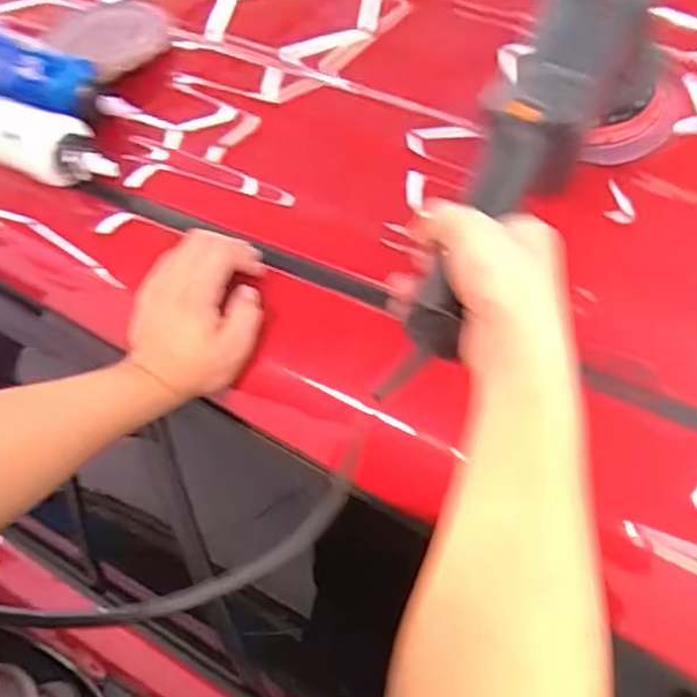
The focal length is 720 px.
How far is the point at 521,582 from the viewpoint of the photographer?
29.2 cm

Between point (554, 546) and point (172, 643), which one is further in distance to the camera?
point (172, 643)

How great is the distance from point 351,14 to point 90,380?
5.834 ft

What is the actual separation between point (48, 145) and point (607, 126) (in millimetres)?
497

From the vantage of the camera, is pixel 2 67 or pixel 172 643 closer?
pixel 2 67

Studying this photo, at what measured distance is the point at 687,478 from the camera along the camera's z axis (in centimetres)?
48.7

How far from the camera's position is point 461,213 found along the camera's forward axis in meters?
0.40

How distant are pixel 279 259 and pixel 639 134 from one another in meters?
0.33

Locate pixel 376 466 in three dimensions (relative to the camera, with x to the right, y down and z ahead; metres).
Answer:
(0.028, 0.114, 0.682)

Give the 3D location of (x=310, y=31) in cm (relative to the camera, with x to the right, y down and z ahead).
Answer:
(-10.1, -90.1, 214.6)

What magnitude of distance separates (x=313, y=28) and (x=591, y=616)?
2132mm

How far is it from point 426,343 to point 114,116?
479mm

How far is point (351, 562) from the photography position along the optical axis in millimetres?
975

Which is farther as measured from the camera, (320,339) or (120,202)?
(120,202)

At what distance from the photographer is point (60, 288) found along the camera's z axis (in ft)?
2.67

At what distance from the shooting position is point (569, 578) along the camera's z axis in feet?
0.93

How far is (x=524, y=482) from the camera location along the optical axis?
1.064 ft

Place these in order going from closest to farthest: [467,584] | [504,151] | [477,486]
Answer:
[467,584], [477,486], [504,151]

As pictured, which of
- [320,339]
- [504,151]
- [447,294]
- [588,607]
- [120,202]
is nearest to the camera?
[588,607]

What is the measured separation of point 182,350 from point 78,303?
301mm

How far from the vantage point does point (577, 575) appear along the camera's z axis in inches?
11.17

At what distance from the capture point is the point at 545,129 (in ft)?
1.46

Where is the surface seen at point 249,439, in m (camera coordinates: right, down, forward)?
(-0.155, 0.148, 1.159)
